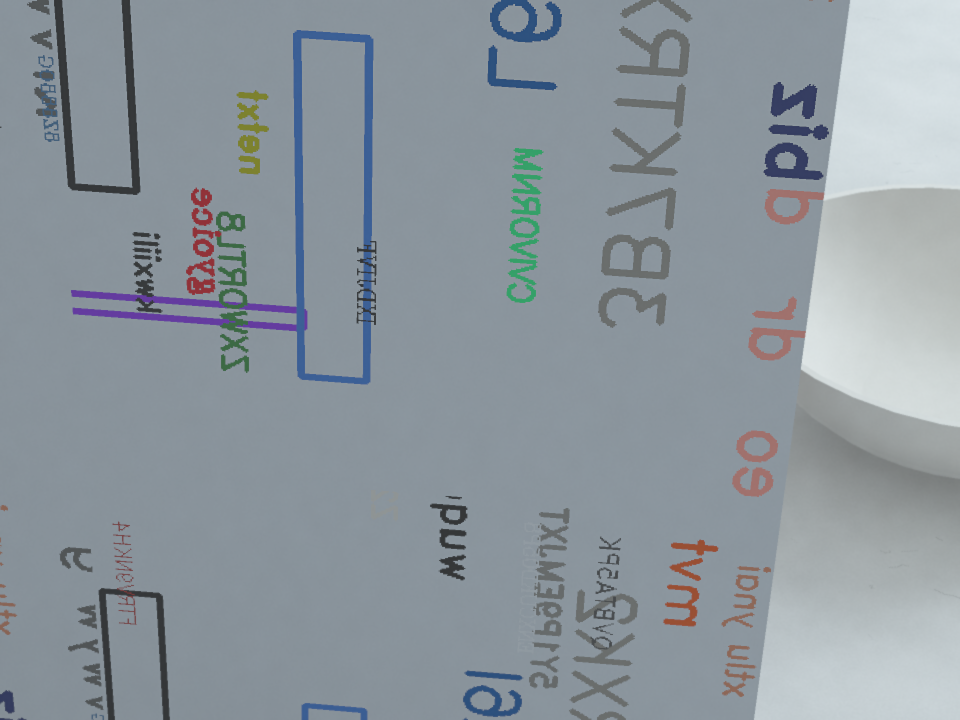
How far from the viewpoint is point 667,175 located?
1.481 feet

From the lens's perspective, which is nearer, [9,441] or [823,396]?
[9,441]

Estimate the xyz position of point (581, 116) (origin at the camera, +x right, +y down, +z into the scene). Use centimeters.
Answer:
(2.1, -5.0, 44.6)

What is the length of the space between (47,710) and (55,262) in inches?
5.15

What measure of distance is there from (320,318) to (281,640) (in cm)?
9.3

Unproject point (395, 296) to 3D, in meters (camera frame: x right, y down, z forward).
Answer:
(-0.018, -0.014, 0.473)

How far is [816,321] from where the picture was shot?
819mm

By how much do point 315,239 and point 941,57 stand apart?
0.662 m

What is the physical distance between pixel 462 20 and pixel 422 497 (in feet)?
0.390

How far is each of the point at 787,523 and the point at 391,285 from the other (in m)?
0.299

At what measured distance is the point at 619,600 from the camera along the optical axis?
512 millimetres

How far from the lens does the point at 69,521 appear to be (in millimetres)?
514

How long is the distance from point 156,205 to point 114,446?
0.065 meters

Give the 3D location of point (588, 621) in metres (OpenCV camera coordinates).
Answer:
(0.026, 0.062, 0.516)

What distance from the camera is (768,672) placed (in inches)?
26.34

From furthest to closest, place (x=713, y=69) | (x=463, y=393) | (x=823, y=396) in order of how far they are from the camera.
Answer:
(x=823, y=396), (x=463, y=393), (x=713, y=69)

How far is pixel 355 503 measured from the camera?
1.652 ft

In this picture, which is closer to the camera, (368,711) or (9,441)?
(9,441)

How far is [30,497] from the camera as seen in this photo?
1.676 ft

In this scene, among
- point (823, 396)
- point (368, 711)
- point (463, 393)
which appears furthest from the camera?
point (823, 396)

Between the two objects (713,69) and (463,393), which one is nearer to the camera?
(713,69)

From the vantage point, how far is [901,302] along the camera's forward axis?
2.746ft

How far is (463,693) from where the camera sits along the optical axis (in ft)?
1.743
